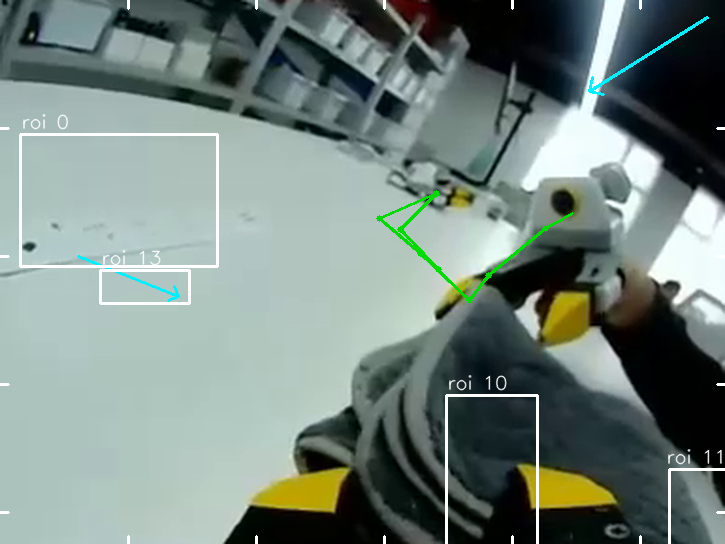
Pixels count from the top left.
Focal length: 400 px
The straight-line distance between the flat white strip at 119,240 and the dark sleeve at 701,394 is 590 millimetres.
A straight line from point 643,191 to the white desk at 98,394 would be 6263 millimetres long.
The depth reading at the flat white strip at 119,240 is 241 millimetres.
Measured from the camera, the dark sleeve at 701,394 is 326 millimetres away.
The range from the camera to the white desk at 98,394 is 136 millimetres.
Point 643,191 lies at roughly 4680 millimetres from the camera.
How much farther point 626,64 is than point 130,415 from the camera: 3120 millimetres.
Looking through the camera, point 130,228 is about 261 millimetres away.
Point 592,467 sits 125 millimetres from the camera.
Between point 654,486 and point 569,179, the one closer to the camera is point 654,486.
